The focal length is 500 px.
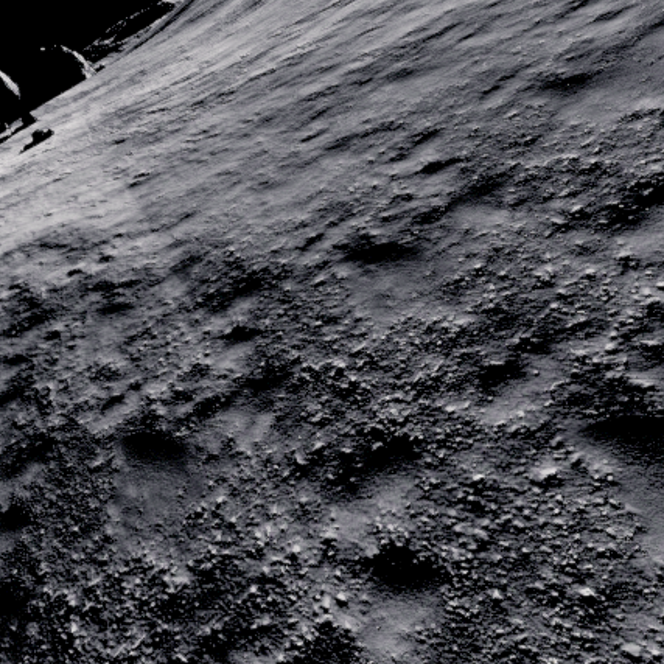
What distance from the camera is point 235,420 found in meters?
6.55

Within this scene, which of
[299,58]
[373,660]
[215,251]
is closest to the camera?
[373,660]

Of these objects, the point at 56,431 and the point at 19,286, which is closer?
the point at 56,431

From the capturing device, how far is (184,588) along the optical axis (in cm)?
546

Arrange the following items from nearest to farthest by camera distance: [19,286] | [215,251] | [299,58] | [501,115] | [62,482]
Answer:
[62,482] → [501,115] → [215,251] → [19,286] → [299,58]

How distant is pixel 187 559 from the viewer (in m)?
5.66

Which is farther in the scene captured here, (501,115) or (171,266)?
(171,266)

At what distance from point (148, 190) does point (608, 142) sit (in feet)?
38.4

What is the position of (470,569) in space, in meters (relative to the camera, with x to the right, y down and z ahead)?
(1.08, 1.85, 4.33)

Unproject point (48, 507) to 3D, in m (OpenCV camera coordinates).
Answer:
(-3.96, 2.40, 7.08)

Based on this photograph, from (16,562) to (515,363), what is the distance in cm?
675

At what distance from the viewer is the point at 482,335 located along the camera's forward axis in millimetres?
5562

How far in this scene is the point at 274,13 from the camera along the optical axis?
88.1ft

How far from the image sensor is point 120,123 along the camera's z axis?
22944 mm

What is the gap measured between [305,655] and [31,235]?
15051mm

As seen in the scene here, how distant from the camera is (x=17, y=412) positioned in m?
8.85

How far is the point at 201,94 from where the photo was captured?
19559mm

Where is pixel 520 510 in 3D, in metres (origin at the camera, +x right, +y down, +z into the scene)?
(1.51, 1.41, 4.39)

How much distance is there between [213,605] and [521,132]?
7285mm

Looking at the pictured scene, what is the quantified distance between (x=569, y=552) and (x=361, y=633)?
177 centimetres

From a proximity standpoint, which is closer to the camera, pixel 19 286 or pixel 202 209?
pixel 202 209

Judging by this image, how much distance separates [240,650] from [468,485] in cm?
252

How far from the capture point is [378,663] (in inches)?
168
